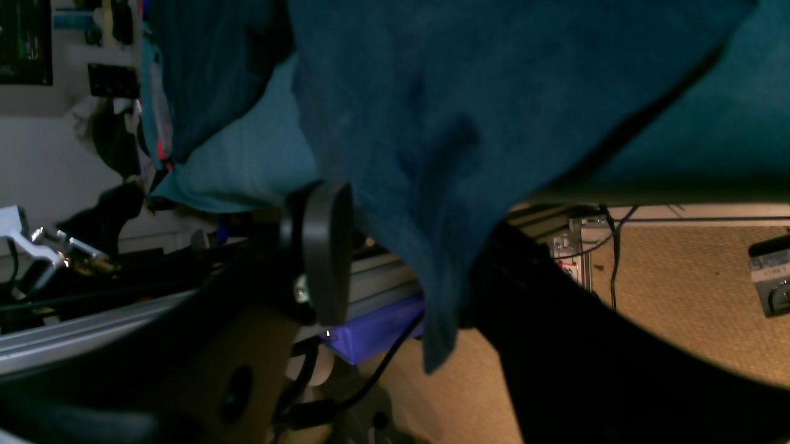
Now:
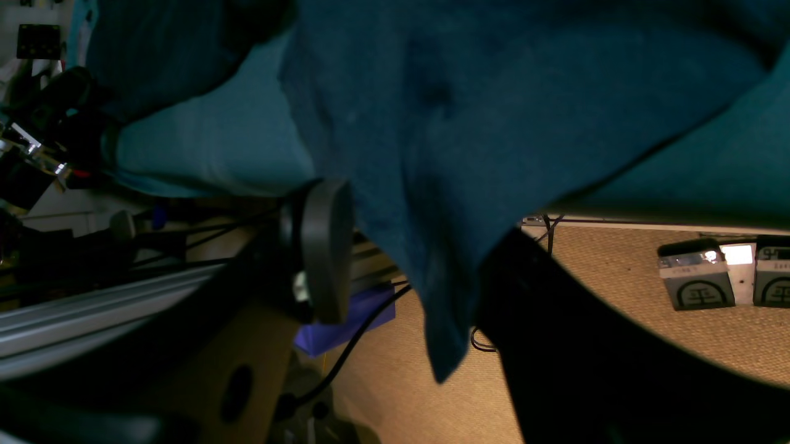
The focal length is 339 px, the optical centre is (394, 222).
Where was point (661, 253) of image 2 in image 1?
[752, 253]
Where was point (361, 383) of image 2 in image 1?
[419, 394]
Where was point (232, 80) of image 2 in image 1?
[262, 99]
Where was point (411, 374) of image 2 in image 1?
[469, 386]
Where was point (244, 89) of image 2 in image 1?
[271, 106]
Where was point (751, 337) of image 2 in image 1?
out of view
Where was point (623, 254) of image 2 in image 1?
[708, 256]
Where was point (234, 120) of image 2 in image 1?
[265, 136]
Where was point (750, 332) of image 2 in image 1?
out of view
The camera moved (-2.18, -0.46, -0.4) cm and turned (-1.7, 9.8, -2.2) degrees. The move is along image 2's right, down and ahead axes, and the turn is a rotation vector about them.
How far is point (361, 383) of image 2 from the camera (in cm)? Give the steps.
In image 1: (419, 394)
Lens distortion: small
Corrected for the turn = (419, 394) rotated by (1.7, -9.8, 2.2) degrees = (355, 382)
Shift in x = 355 - 361 = -6 px, too small to triangulate
Depth by eye ~ 127.7 cm
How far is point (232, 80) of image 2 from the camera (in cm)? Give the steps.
In image 1: (262, 99)
Lens distortion: small
Corrected for the turn = (262, 99) rotated by (1.7, -9.8, 2.2) degrees = (193, 69)
Shift in x = 193 - 232 = -39 px
Pixels from centre = 193 - 394 = -201 px
Depth = (focal length * move right - pixels from centre * move ahead) / shift = (339 * (-2.18) - (-201) * (-0.4)) / (-39) = (-739.02 - 80.4) / (-39) = -819.42 / (-39) = 21.0 cm
